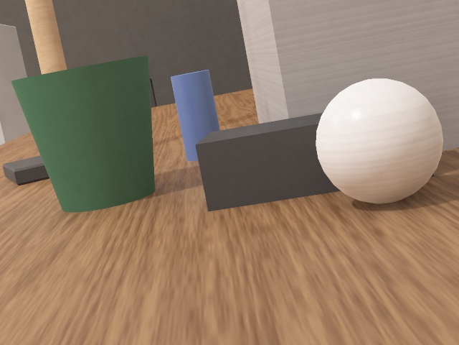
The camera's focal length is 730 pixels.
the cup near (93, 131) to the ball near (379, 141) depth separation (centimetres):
13.7
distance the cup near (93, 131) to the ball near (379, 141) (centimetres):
20.0
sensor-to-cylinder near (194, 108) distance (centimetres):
59.0
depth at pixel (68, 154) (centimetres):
44.9
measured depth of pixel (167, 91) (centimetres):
403.3
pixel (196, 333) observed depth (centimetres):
22.1
